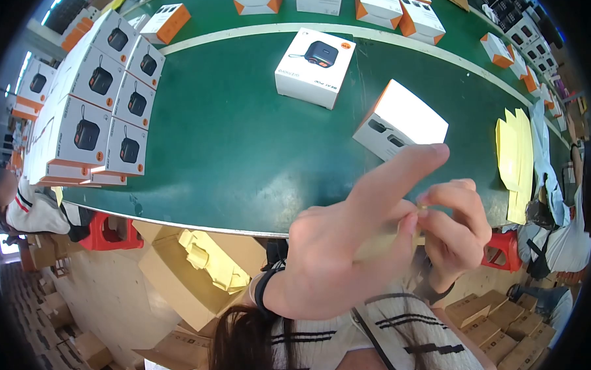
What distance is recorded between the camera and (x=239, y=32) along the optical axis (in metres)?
0.336

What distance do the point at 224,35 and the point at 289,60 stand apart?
0.741 feet

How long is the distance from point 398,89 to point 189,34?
0.515 metres

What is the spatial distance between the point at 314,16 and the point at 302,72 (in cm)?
24.2

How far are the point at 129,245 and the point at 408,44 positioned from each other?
167.6cm

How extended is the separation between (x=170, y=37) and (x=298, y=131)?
45.7 cm

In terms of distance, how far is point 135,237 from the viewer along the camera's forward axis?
38.64 inches

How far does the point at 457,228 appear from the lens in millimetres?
95

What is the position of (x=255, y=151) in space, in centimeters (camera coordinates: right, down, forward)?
(-6.4, -5.5, 32.1)

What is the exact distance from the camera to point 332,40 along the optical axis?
0.860ft

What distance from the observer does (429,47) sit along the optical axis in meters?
0.319

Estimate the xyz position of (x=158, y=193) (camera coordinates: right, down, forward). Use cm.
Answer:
(-26.9, 1.7, 33.0)

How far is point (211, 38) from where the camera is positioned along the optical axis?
0.341 metres

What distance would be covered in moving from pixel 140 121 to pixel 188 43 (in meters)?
0.224

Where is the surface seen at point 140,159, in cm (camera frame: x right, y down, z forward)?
(-31.8, -5.3, 32.1)

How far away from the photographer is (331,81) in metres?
0.259

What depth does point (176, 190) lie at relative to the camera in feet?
1.065

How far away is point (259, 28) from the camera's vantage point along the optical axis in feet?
1.102
